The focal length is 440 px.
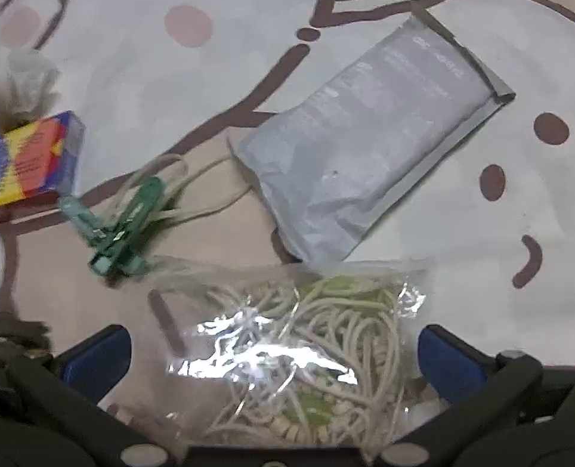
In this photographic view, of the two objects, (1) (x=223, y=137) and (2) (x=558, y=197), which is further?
(1) (x=223, y=137)

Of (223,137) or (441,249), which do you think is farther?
(223,137)

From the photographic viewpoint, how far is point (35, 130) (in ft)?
0.81

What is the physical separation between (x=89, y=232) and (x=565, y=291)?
0.729ft

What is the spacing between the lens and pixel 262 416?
0.497 ft

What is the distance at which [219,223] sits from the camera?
212 millimetres

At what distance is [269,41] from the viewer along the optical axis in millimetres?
257

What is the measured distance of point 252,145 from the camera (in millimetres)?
201

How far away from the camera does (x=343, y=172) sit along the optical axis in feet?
0.64

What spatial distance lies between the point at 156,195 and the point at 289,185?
61 millimetres

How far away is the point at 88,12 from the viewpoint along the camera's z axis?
292 millimetres

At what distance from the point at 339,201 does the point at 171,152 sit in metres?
0.10

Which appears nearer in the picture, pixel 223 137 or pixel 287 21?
pixel 223 137

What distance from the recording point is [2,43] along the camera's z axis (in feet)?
1.00

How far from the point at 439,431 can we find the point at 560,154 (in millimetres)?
187

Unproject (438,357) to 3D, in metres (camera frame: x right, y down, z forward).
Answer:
(0.042, 0.034, 0.114)

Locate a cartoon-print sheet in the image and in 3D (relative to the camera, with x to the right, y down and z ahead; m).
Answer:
(328, 2), at (0.027, -0.151, 0.263)

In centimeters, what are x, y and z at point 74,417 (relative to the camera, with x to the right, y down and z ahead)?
(-3.5, 3.1, 6.4)
